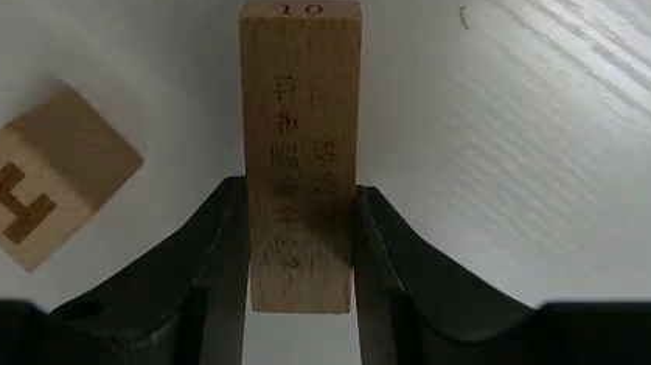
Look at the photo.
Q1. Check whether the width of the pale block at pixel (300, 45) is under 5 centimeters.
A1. yes

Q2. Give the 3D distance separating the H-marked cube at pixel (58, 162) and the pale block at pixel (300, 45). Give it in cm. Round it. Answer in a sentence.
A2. As the crow flies, the H-marked cube at pixel (58, 162) to the pale block at pixel (300, 45) is 7 centimeters.

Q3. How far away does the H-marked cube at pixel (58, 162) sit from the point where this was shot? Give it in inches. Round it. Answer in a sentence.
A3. The H-marked cube at pixel (58, 162) lies at roughly 6 inches from the camera.

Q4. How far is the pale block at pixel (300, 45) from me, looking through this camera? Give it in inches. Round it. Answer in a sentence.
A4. The pale block at pixel (300, 45) is at a depth of 5 inches.

